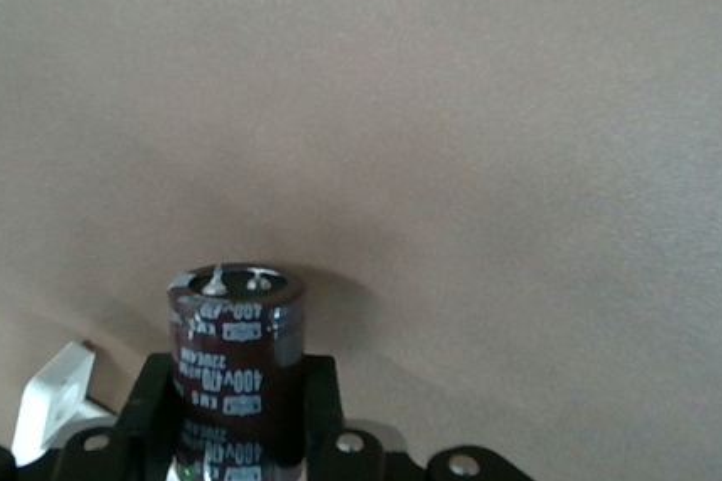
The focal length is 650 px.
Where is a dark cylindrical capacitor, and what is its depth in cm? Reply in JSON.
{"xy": [236, 357], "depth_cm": 13.5}
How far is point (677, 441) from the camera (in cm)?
16.2
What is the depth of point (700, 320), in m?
0.15
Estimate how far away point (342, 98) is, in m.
0.16
